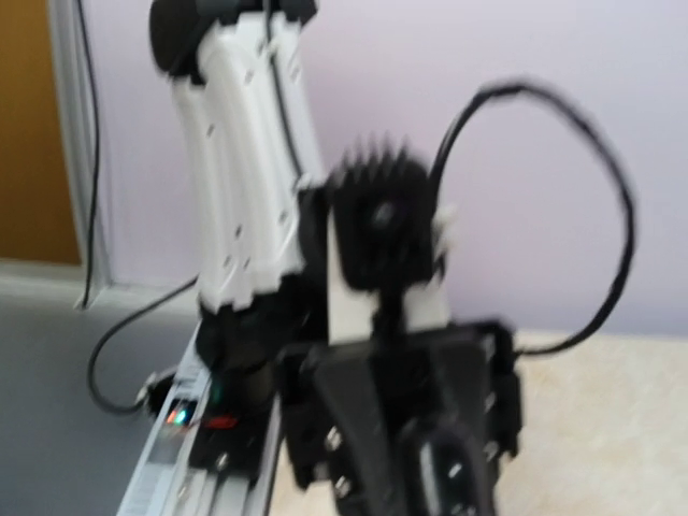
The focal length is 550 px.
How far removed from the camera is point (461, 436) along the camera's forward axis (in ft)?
0.433

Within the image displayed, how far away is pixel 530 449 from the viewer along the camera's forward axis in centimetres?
53.7

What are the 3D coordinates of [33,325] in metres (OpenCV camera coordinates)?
(-0.403, 0.088, 0.667)

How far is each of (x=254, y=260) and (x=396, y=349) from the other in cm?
17.6

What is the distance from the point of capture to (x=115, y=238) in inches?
29.08

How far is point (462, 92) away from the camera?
0.621 meters

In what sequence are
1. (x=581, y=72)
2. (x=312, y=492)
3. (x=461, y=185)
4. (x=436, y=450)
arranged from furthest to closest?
(x=461, y=185)
(x=581, y=72)
(x=312, y=492)
(x=436, y=450)

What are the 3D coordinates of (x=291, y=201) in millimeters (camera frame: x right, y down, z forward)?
(-30, -36, 346)

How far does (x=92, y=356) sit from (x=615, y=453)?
1.833 ft

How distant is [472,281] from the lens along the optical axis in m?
0.744

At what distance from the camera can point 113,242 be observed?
29.22 inches

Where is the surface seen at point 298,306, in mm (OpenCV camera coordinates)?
(-25, 30, 334)

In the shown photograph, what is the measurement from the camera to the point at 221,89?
1.153 ft

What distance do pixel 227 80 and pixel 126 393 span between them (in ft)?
1.279

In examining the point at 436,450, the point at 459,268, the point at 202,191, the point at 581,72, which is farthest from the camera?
the point at 459,268

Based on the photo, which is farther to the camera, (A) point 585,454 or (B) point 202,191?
(A) point 585,454

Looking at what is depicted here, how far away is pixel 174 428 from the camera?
0.538 m

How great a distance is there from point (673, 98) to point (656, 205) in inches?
5.79

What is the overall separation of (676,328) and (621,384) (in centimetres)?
22.6

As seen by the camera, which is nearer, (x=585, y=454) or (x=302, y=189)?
(x=302, y=189)

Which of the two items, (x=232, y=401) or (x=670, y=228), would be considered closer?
(x=232, y=401)

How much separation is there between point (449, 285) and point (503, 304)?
87 millimetres

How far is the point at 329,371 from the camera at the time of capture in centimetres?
19.7
